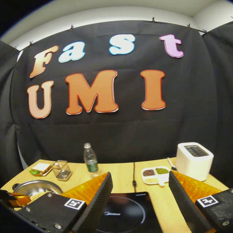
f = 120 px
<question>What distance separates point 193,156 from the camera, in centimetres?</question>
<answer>Around 37.8 cm.</answer>
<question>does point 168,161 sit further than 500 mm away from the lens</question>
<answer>Yes.</answer>
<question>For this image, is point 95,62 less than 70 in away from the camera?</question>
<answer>Yes.</answer>
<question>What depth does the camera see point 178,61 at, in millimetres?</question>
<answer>Around 715 mm.</answer>
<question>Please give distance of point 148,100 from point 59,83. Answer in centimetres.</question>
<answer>Around 67.0 cm.</answer>
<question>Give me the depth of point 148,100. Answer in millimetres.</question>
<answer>Around 760 mm.</answer>
